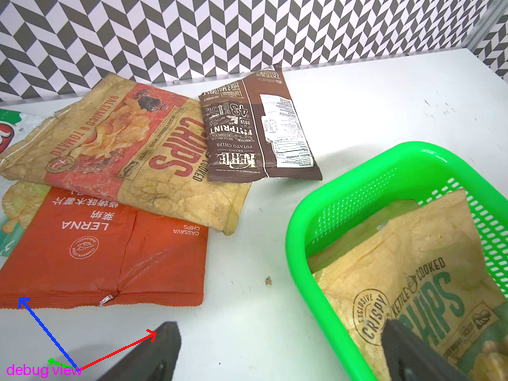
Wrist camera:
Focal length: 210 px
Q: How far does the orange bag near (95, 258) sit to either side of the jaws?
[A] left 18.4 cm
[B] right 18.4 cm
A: A
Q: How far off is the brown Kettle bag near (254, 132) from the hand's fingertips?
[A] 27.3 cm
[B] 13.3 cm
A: A
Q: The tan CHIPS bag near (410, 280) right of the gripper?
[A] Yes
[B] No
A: A
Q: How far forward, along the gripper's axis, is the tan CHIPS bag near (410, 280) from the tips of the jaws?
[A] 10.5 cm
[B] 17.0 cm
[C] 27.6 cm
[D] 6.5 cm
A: A
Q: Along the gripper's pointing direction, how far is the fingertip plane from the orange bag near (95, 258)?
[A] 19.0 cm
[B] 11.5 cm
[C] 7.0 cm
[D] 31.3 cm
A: B
